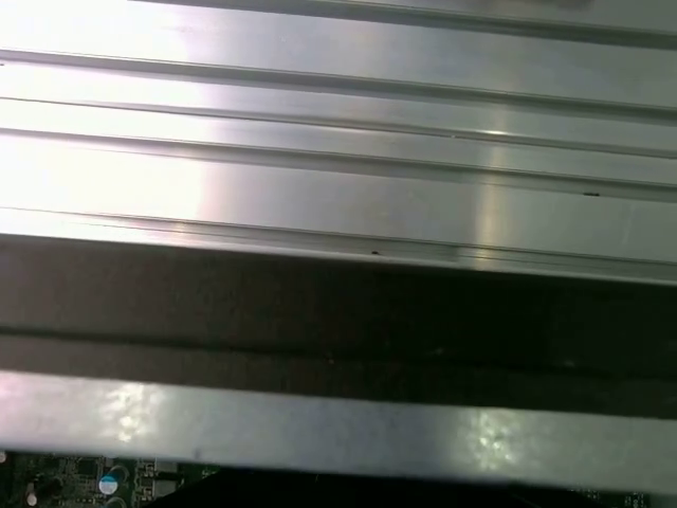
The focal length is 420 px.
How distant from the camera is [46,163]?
21.0 cm

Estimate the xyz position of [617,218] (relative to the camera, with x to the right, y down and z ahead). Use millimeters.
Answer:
(146, -21, 217)

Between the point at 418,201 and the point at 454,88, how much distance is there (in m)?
0.060

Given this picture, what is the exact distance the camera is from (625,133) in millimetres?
215

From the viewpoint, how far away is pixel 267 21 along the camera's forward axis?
21.3 cm

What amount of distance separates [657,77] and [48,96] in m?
0.312

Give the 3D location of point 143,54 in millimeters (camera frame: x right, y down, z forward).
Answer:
(-98, -104, 211)

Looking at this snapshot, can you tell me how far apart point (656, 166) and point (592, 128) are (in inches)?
1.56

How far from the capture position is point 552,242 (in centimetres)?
21.5

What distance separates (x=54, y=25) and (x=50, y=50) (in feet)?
0.041

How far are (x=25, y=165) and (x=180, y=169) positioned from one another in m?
0.077

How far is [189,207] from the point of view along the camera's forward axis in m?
0.214

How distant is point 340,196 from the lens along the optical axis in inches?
8.49

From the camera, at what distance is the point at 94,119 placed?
8.31 inches

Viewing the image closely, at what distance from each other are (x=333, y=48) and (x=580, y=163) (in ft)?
0.460

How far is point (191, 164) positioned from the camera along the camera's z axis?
0.215 meters

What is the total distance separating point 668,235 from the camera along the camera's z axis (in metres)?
0.216

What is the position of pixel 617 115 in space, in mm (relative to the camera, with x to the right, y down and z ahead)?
(145, -74, 215)
